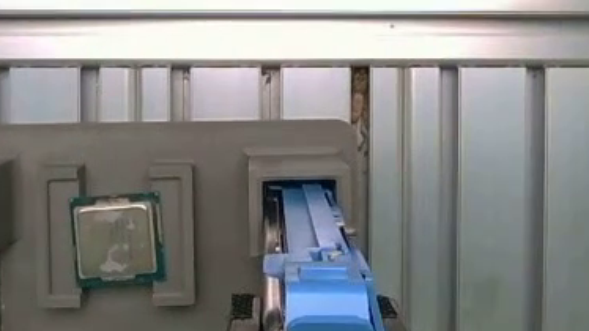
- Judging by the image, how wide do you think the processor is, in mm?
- 36 millimetres
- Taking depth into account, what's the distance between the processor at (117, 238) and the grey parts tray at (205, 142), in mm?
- 53 millimetres
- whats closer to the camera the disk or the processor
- the disk
